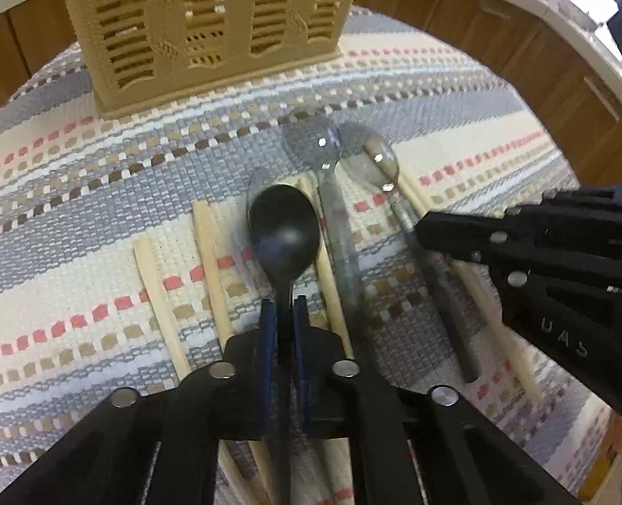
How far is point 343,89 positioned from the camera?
20.5 cm

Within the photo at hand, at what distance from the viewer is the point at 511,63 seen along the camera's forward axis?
67.5 centimetres

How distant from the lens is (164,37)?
5.09 inches

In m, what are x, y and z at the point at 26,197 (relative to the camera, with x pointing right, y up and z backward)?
(-0.166, 0.029, -0.128)

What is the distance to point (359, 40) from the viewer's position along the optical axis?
0.779 ft

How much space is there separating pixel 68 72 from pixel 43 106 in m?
0.04

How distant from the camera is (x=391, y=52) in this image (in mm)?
241

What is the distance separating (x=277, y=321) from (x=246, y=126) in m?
0.12

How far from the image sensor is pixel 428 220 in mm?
149

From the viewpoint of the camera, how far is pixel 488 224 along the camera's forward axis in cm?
12.4

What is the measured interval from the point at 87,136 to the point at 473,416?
22.5 cm

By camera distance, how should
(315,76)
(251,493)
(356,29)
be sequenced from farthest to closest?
(356,29)
(315,76)
(251,493)

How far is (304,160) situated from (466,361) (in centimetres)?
14.5

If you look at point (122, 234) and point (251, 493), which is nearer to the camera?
point (251, 493)

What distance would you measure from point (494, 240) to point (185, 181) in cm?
15.2

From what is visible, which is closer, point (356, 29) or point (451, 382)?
point (451, 382)

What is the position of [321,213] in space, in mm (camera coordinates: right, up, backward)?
(6, 20, -163)

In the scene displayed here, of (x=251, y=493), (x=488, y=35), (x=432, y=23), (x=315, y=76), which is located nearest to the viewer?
(x=251, y=493)

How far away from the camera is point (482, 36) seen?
1.730 ft

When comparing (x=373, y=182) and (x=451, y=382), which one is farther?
(x=373, y=182)

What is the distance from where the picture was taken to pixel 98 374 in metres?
0.11

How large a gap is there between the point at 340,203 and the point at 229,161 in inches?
2.54

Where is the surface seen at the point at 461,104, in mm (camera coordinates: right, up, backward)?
(136, 128, -235)
